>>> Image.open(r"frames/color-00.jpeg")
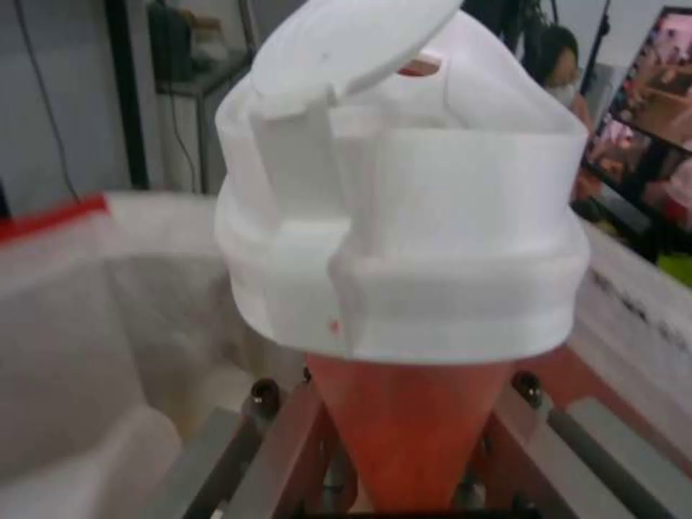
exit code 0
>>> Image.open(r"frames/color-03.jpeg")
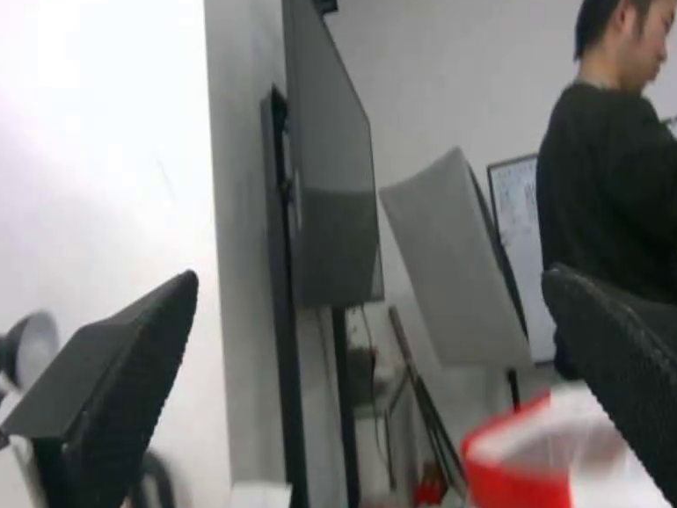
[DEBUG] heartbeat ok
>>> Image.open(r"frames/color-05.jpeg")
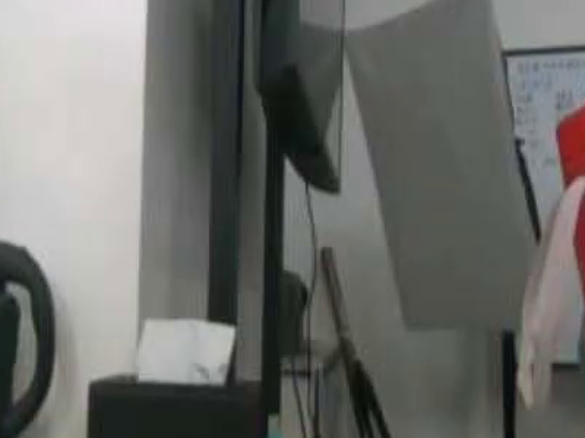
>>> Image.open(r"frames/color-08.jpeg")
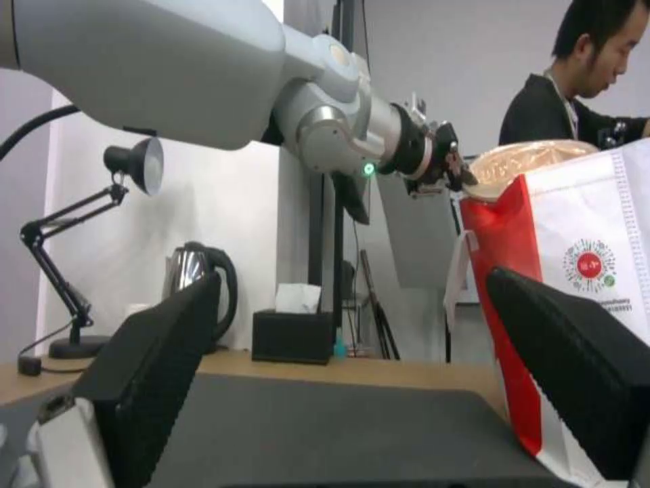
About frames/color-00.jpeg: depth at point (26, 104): 0.697 m
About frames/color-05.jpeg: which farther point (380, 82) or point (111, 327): point (380, 82)
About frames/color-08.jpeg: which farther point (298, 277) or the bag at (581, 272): point (298, 277)
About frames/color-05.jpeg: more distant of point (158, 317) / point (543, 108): point (543, 108)
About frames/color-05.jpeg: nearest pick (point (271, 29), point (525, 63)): point (271, 29)
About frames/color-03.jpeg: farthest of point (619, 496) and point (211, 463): point (211, 463)
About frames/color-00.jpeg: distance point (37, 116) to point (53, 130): 0.052 m
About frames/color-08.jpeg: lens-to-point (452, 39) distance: 2.964 m
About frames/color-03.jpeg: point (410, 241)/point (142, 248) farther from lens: point (410, 241)
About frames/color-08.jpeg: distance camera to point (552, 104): 1.085 m
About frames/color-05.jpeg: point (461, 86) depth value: 1.701 m
